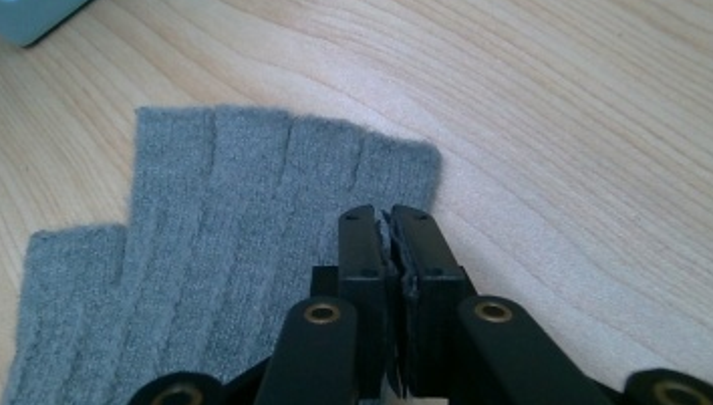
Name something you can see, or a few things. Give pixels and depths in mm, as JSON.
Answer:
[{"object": "glove", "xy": [222, 232], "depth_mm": 126}]

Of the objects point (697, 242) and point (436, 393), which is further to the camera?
point (697, 242)

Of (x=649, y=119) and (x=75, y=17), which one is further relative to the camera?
(x=75, y=17)

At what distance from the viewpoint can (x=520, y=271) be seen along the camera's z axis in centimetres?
11.8

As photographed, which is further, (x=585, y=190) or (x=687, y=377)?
(x=585, y=190)

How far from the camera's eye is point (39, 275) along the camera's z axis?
12.4 cm

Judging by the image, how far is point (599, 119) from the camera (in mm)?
133

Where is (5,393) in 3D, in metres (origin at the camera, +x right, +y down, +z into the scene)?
(-0.095, 0.052, 0.114)

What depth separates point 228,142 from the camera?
0.450 feet

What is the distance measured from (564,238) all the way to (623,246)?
1.5 centimetres

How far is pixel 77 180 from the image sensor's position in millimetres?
138

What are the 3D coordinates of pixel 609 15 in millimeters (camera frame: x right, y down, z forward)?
(83, -62, 146)

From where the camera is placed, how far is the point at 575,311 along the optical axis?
0.114m

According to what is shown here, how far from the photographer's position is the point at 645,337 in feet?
0.362

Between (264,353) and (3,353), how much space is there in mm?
84

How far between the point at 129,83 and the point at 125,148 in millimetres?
26

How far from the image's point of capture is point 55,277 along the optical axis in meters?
0.123
